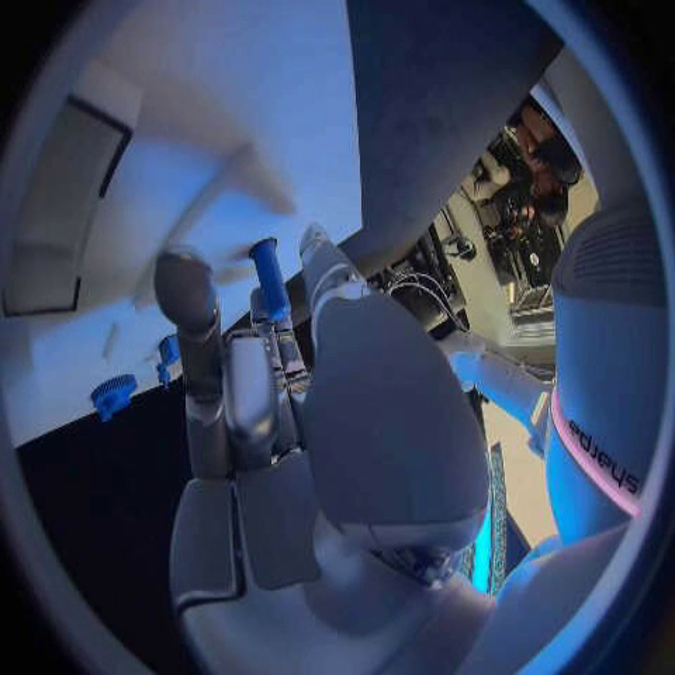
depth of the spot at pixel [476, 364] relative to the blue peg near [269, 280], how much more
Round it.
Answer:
11in more distance.
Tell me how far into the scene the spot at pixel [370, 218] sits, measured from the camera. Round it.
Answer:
I'd say 8in.
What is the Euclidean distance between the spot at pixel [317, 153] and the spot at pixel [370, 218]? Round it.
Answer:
~6in
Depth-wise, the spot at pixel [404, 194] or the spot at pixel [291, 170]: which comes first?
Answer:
The spot at pixel [291, 170], I think.
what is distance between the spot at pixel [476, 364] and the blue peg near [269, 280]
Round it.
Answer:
~20in
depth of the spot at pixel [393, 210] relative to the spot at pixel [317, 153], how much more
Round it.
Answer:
By about 5in.
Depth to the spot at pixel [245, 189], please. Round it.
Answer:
Maybe 3in.
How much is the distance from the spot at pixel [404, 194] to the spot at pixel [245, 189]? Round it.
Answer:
About 7in apart.
